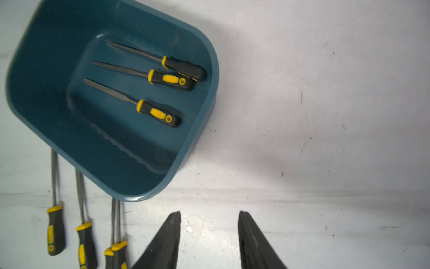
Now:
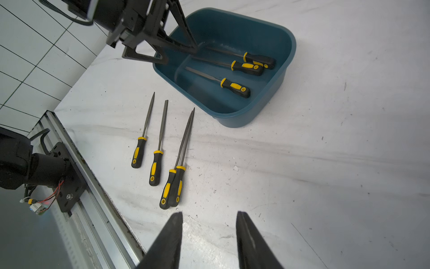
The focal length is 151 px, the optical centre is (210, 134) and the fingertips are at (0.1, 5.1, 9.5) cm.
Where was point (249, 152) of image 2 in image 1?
[202, 206]
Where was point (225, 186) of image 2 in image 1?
[181, 255]
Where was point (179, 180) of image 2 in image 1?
[120, 264]
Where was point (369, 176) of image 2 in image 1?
[333, 215]
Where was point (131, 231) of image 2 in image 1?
out of view
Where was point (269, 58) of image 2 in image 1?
[195, 68]
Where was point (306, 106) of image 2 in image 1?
[260, 131]
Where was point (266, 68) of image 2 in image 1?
[196, 81]
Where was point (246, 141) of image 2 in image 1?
[196, 191]
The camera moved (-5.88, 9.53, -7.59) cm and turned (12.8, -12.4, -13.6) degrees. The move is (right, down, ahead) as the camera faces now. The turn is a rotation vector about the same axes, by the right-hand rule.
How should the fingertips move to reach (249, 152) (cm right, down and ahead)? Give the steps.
Match in image 1: (202, 206)
Lens distortion: small
With the camera's turn undone = (202, 206) rotated by (-12.8, 12.4, 13.6) degrees = (212, 252)
Parallax in y = 252 - 152 = 100 px
Pixels from centre = 252 - 134 = 118 px
Depth = (focal length × move down - pixels from centre × move ahead) / parallax = (151 × 9.53 - 118 × (-7.59)) / 100 = (1439.03 - (-895.62)) / 100 = 2334.65 / 100 = 23.3 cm
Right of the camera = (x - centre x) × depth / focal length = (249 - 210) × 23.3 / 151 = 6.0 cm
Down from the camera = (y - centre y) × depth / focal length = (152 - 134) × 23.3 / 151 = 2.8 cm
From the fingertips = (right, down, depth) - fingertips = (6.0, 2.8, 23.3) - (0.1, 5.1, 9.5) = (5.9, -2.3, 13.8) cm
Would closing now pinch that exact spot? no
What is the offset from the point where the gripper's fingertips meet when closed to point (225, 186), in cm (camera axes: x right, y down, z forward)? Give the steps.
Match in image 1: (181, 255)
Lens distortion: small
With the camera's turn undone = (181, 255) rotated by (-12.8, 12.4, 13.6) degrees = (174, 306)
Parallax in y = 306 - 186 = 120 px
Pixels from centre = 306 - 134 = 172 px
Depth = (focal length × move down - pixels from centre × move ahead) / parallax = (151 × 9.53 - 172 × (-7.59)) / 120 = (1439.03 - (-1305.48)) / 120 = 2744.51 / 120 = 22.9 cm
Right of the camera ≈ 2.3 cm
Down from the camera ≈ 7.3 cm
From the fingertips = (right, down, depth) - fingertips = (2.3, 7.3, 22.9) - (0.1, 5.1, 9.5) = (2.2, 2.2, 13.4) cm
Would closing now pinch that exact spot? no
